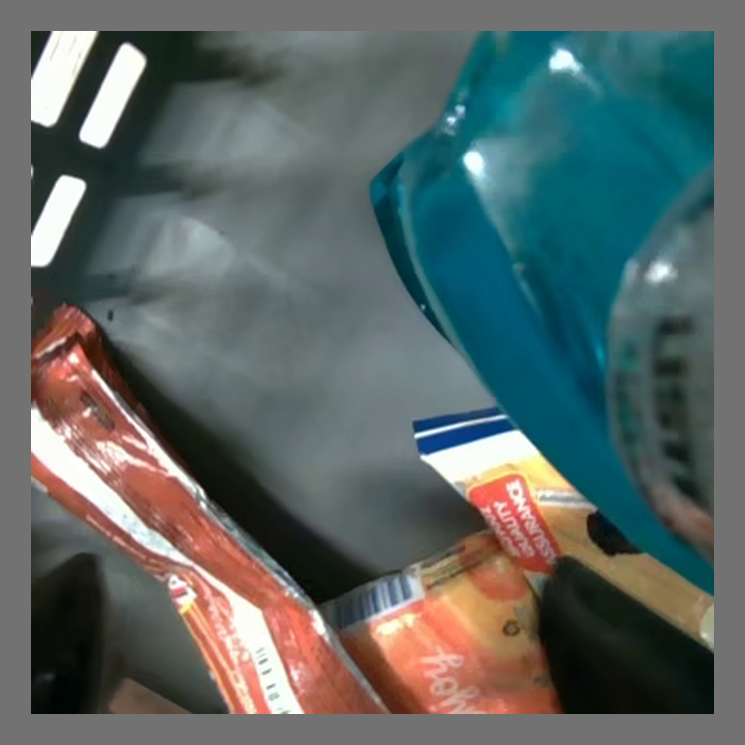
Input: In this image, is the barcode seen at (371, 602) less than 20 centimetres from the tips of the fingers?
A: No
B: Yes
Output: B
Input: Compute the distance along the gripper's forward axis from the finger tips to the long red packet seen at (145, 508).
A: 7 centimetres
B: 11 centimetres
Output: A
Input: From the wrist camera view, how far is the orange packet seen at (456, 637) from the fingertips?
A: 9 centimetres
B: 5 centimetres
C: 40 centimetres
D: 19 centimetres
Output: A
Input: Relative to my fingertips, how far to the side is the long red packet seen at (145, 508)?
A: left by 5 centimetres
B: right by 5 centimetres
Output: A
